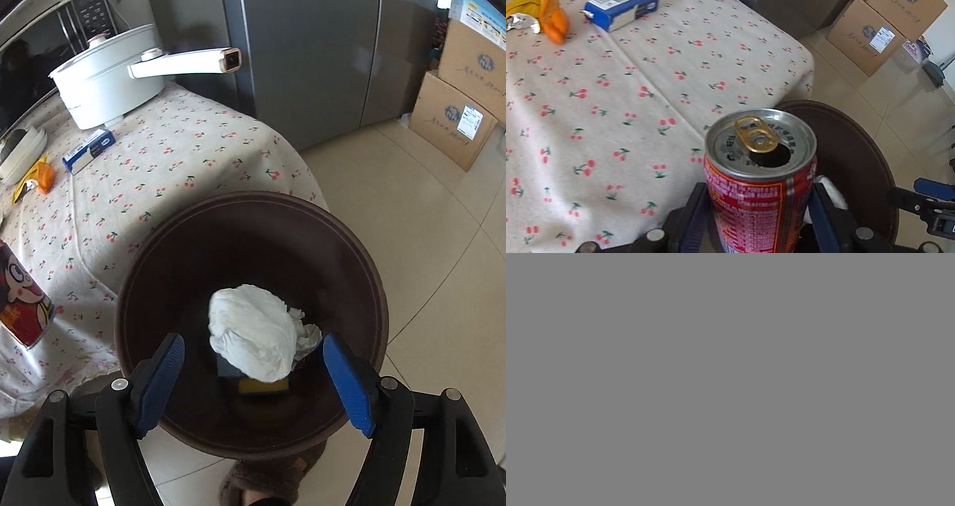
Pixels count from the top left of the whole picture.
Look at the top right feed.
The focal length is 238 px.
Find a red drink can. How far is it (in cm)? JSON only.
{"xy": [761, 195], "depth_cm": 8.8}
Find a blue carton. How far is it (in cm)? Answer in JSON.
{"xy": [622, 7], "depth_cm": 22.4}
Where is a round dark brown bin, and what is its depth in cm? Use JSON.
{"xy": [866, 156], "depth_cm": 37.0}
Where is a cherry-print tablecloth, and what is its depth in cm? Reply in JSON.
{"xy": [575, 118], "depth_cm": 15.7}
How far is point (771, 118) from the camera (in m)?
0.112
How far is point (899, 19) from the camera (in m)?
0.917
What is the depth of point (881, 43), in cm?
103.0
